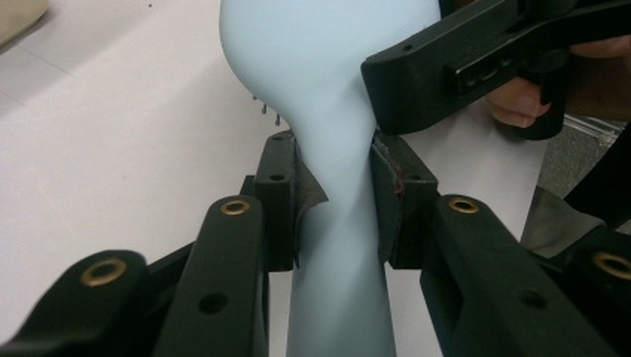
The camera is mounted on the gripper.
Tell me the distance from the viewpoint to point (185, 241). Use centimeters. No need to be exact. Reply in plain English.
Close to 16 cm.
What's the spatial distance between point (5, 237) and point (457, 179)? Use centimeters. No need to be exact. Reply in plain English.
Best guess: 23 cm.
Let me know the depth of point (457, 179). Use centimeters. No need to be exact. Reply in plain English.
Maybe 18 cm.
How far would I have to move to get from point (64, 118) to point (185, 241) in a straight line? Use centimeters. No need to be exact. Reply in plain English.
Around 11 cm.
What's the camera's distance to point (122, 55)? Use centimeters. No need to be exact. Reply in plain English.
It's about 21 cm away.
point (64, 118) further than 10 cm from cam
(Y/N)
Y.
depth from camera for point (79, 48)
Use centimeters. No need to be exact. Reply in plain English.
Somewhere near 21 cm.
